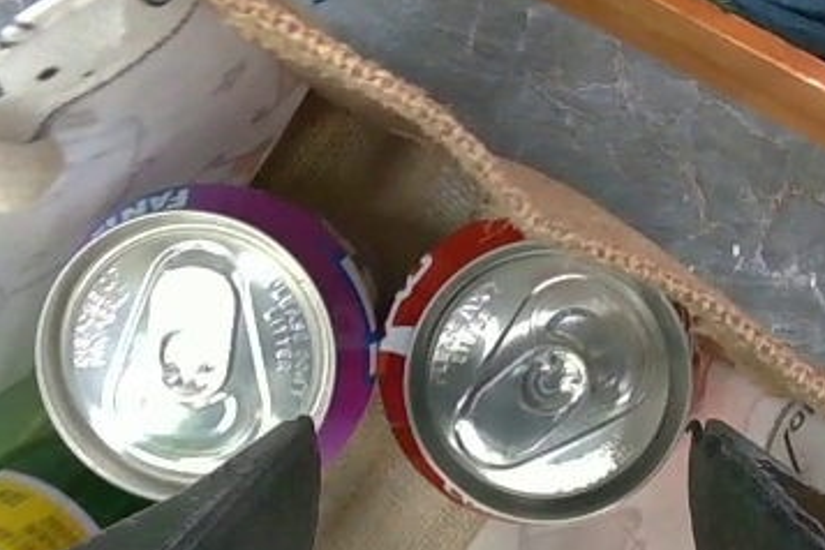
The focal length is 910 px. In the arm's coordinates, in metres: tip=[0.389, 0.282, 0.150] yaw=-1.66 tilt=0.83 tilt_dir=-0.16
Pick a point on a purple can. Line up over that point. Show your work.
Purple can: at (192, 359)
Spot straight below the gripper: (495, 435)
Error right in the image ~ -0.054 m
Error up in the image ~ 0.013 m
Image right, in the arm's axes = (cos(yaw), sin(yaw)) = (cos(-1.66), sin(-1.66)) = (-0.089, -0.996)
Image up, in the arm's axes = (-sin(yaw), cos(yaw)) = (0.996, -0.089)
Move = error right * image right + error up * image up = -0.054 * (-0.089, -0.996) + 0.013 * (0.996, -0.089) = (0.018, 0.053) m
New position = tip + move = (0.389, 0.282) + (0.018, 0.053) = (0.407, 0.335) m
Distance to move = sqrt(0.018**2 + 0.053**2) = 0.056 m
Lined up before the move (within 0.02 m)? 0.056 >= 0.02, so no
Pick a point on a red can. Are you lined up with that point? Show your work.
Red can: at (548, 382)
Spot straight below the gripper: (495, 435)
Error right in the image ~ 0.009 m
Error up in the image ~ 0.010 m
Image right, in the arm's axes = (cos(yaw), sin(yaw)) = (cos(-1.66), sin(-1.66)) = (-0.089, -0.996)
Image up, in the arm's axes = (-sin(yaw), cos(yaw)) = (0.996, -0.089)
Move = error right * image right + error up * image up = 0.009 * (-0.089, -0.996) + 0.010 * (0.996, -0.089) = (0.009, -0.010) m
New position = tip + move = (0.389, 0.282) + (0.009, -0.010) = (0.398, 0.272) m
Distance to move = sqrt(0.009**2 + (-0.010)**2) = 0.013 m
Lined up (within 0.02 m)? 0.013 < 0.02, so yes
